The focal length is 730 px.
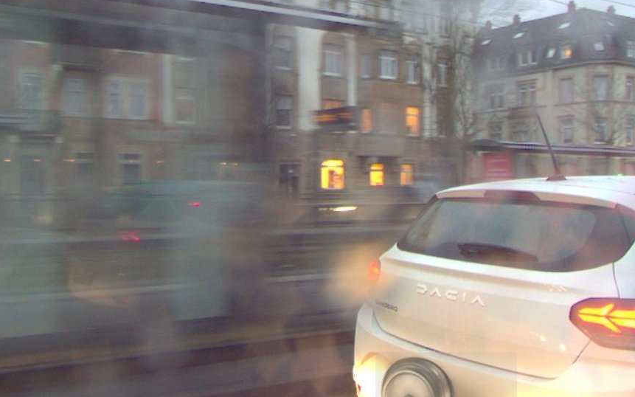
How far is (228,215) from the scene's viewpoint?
6042 mm

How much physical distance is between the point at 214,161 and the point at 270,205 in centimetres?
61

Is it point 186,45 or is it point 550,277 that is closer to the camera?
point 550,277

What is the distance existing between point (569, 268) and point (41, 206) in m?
3.38

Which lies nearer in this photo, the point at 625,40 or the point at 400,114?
the point at 400,114

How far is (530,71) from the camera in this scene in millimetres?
69276

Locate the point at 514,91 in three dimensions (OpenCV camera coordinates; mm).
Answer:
(18275, -9742, 70919)

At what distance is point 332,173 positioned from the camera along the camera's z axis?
157ft

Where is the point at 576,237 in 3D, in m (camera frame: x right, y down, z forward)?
(0.96, 0.14, 2.88)

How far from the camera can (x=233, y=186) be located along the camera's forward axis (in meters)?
6.04

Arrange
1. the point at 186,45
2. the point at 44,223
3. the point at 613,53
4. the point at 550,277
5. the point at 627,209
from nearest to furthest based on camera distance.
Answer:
the point at 550,277 < the point at 627,209 < the point at 44,223 < the point at 186,45 < the point at 613,53

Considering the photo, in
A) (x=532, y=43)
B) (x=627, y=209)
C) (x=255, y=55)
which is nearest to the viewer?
(x=627, y=209)

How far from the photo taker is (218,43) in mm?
5895

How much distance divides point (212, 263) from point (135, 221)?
1.16 metres

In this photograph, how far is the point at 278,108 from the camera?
18.7 feet

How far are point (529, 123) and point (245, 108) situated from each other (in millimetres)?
66417

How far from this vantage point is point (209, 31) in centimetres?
563

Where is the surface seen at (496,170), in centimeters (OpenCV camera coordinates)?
(581, -91, 2483)

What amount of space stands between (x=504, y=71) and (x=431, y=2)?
218ft

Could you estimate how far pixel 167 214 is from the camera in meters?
5.32

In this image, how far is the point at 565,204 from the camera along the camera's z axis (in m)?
2.93

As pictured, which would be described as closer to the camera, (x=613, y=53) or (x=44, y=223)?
(x=44, y=223)

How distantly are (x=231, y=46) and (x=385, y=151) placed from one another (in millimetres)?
44343
